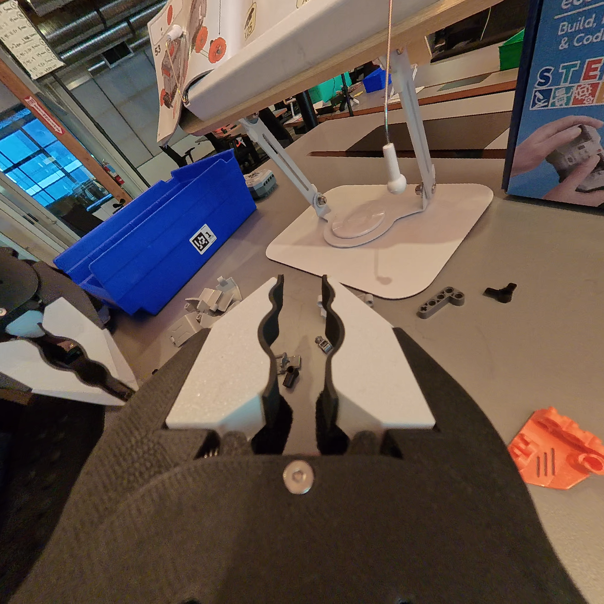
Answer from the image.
The grey angled beam seen at <441, 300> is at a depth of 185 millimetres.
The blue box seen at <562, 98> is at a depth of 168 millimetres.
The spot at pixel <434, 367> is at a depth of 79 millimetres.
The spot at pixel <364, 359> is at a depth of 81 millimetres.
The blue bin seen at <163, 235> is at a depth of 338 millimetres.
